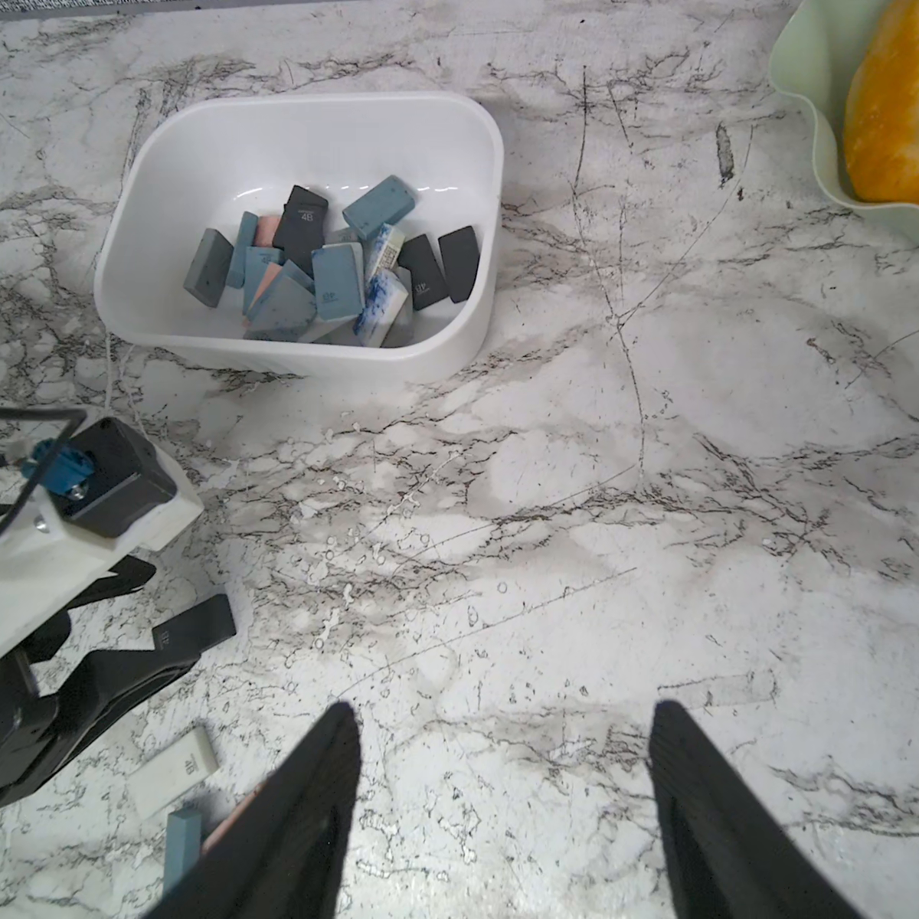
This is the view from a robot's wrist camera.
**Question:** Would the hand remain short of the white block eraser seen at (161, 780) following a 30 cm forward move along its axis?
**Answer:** no

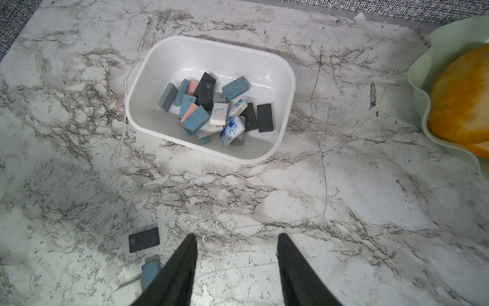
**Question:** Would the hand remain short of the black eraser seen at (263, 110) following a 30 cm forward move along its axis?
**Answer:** no

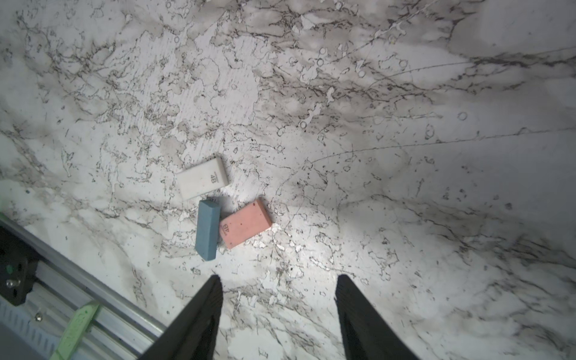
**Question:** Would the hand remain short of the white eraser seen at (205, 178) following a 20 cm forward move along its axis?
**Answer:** no

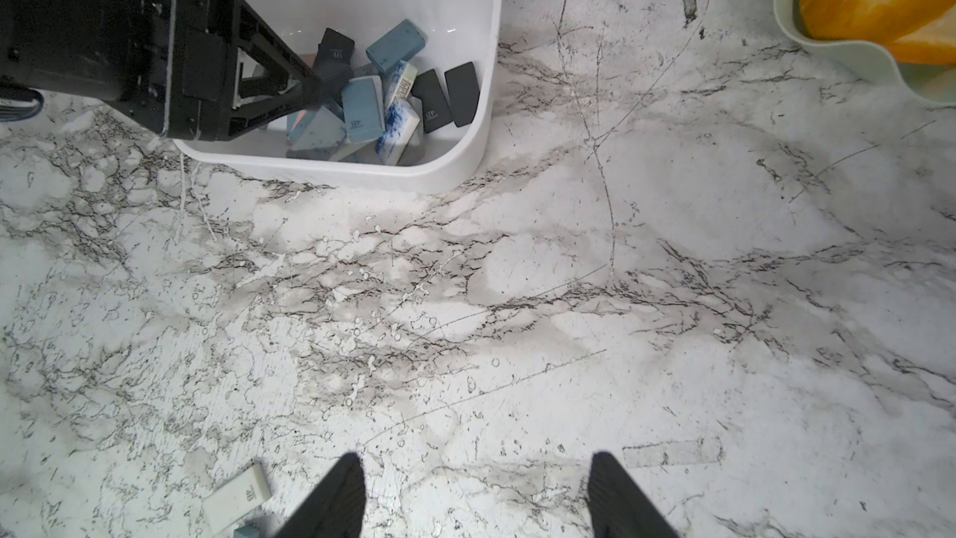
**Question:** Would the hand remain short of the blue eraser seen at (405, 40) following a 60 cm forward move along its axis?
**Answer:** no

